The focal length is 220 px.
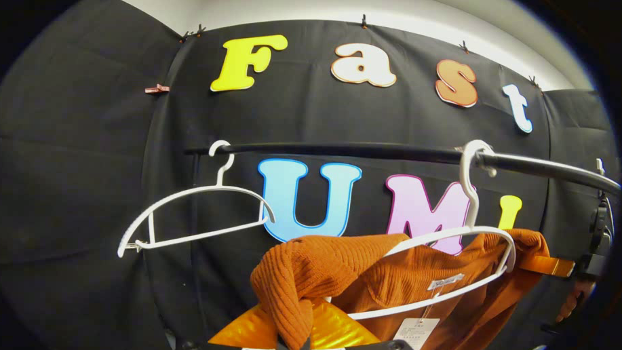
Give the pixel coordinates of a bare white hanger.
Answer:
[193, 213]

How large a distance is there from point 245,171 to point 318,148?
0.517 metres

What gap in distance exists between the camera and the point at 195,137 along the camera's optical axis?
29.87 inches

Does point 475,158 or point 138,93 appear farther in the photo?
point 138,93

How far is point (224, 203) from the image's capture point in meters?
0.731

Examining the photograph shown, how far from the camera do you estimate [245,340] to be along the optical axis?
0.066 metres

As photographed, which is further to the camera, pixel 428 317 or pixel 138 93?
pixel 138 93

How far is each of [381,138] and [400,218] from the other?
1.012 ft

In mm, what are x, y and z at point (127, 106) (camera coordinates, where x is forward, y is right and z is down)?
(600, -725, -345)

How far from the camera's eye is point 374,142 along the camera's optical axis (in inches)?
27.88

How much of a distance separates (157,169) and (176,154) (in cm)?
11.5

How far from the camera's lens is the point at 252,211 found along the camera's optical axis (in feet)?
2.354

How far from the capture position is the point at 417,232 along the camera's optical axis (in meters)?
0.638

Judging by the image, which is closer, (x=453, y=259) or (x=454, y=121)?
(x=453, y=259)

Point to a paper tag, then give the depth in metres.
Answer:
[416,333], 0.180 metres

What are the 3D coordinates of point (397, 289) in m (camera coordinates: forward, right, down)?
(0.169, 0.086, 0.121)

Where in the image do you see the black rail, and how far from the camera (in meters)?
[376,152], 0.227 meters

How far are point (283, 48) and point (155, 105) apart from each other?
62.4cm

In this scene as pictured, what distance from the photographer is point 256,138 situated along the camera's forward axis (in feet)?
2.457

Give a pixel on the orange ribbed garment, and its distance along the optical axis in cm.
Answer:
(403, 277), 17.1 cm

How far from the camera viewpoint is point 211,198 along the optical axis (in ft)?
2.420
